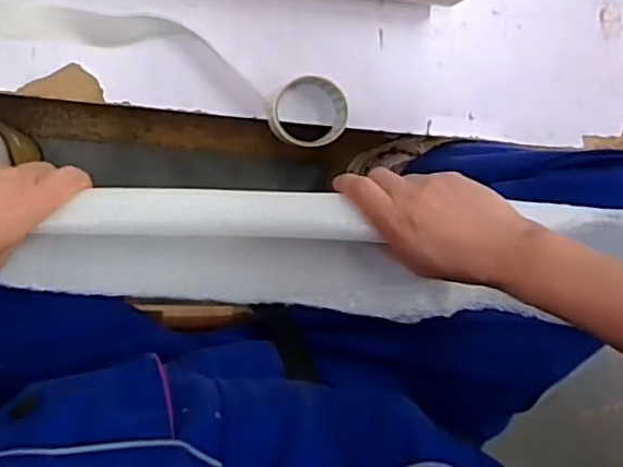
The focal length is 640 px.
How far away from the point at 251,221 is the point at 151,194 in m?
0.079

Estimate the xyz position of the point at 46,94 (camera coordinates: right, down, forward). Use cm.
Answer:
(-29.9, -15.7, 68.0)

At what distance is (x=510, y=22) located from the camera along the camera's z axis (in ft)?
2.582

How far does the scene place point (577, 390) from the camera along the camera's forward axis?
118.9cm

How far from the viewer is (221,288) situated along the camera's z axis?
0.493 m

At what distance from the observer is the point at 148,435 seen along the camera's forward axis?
301mm

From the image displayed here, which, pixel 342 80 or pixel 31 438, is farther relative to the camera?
pixel 342 80

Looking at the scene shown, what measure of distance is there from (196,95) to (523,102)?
0.407 meters

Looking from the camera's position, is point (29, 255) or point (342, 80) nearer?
point (29, 255)

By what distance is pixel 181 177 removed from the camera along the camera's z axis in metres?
0.899

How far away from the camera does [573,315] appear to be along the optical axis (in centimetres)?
44.4

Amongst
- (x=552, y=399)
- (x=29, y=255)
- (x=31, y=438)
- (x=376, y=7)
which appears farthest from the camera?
(x=552, y=399)

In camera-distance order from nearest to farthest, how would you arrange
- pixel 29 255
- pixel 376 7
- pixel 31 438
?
1. pixel 31 438
2. pixel 29 255
3. pixel 376 7

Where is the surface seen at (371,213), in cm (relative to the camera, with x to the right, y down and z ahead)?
(4.3, -1.8, 47.9)

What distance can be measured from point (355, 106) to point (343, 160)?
6.36 inches

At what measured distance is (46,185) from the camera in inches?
16.65

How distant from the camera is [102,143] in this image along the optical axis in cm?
86.2

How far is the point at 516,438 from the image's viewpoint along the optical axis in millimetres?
1264

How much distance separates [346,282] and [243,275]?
79 mm

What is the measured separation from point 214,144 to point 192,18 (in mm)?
240

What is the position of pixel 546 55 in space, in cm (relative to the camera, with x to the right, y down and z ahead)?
(29.4, -22.8, 80.8)

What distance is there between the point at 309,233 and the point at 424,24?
390 millimetres
